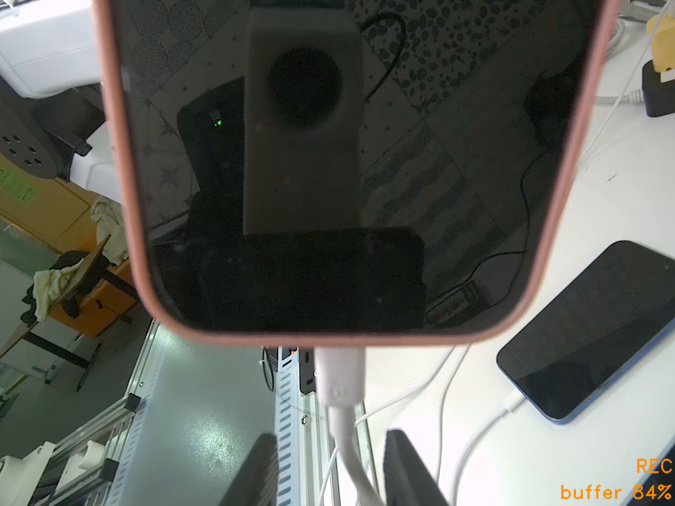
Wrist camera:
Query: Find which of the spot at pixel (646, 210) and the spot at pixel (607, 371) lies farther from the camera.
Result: The spot at pixel (646, 210).
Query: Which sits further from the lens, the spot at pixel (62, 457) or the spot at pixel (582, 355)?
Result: The spot at pixel (62, 457).
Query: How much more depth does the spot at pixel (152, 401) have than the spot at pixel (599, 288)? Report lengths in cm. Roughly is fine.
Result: About 40 cm.
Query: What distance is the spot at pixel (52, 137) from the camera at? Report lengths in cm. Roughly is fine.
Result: About 32 cm.
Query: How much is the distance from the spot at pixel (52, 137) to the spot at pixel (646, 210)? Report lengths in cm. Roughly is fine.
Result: About 53 cm.
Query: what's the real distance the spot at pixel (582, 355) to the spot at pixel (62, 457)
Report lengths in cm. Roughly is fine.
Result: About 97 cm.
